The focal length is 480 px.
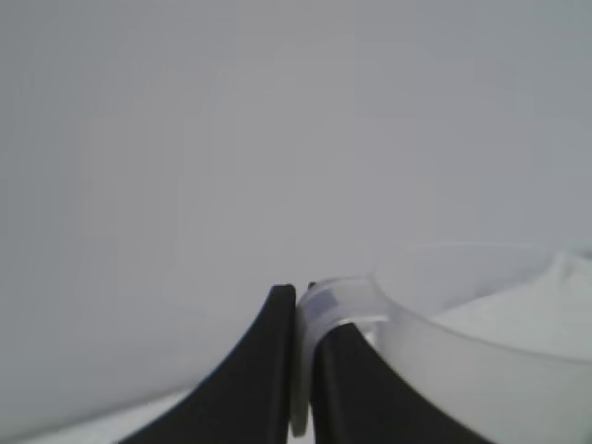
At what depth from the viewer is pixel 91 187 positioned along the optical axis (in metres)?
0.319

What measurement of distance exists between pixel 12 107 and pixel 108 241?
0.340 ft

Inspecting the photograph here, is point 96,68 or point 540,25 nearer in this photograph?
point 96,68

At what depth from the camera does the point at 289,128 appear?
0.351m

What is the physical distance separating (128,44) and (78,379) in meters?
0.252

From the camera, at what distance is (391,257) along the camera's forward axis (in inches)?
17.07

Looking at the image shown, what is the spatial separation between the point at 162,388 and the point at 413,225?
0.843ft

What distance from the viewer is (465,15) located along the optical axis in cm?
37.3

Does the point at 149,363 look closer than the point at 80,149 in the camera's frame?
No

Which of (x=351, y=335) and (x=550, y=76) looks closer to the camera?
(x=351, y=335)

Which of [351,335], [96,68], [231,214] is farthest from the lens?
[231,214]

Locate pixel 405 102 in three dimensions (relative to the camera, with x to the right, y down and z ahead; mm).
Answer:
(82, -85, 378)

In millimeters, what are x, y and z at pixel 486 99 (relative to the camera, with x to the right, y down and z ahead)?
(155, -93, 405)

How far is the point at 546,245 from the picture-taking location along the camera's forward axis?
1.601ft

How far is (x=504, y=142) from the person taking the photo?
0.430 meters

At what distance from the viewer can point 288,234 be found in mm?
388

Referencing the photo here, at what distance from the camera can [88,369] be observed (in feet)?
1.213

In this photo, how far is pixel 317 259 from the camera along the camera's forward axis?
1.337 feet

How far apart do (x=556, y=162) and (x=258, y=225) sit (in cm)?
29.4

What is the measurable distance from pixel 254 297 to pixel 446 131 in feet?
0.697

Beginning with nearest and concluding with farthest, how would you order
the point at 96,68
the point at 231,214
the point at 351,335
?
the point at 351,335 → the point at 96,68 → the point at 231,214

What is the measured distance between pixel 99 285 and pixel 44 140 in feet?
0.358

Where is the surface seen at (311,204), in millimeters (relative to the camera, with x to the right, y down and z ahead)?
(7, -4, 384)
